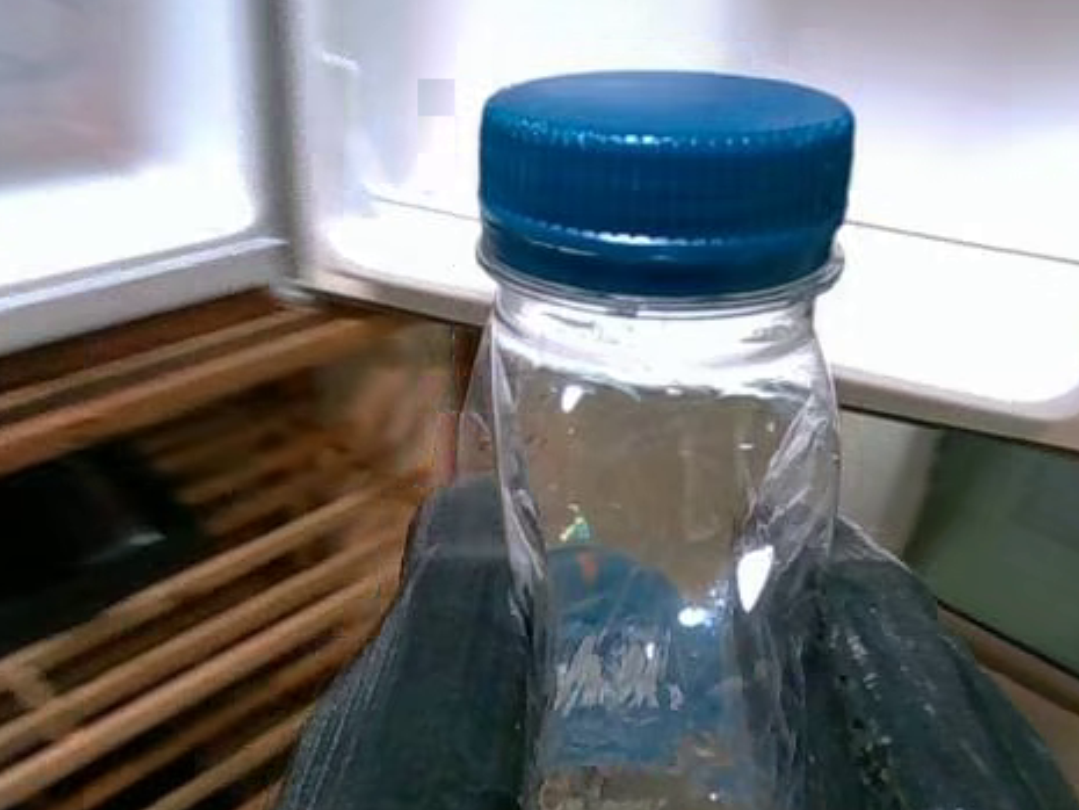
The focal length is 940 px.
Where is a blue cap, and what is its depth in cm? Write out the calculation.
Location: (664, 172)
Edges: (479, 184), (848, 184)
Apparent size = 848 - 479 = 369 px
True size ≈ 2.7 cm
Depth = focal length · true size / apparent size = 940 · 2.7 / 369 = 6.9 cm
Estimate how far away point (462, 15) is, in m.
0.376
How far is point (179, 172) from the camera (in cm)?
48.4
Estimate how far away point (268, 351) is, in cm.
45.6
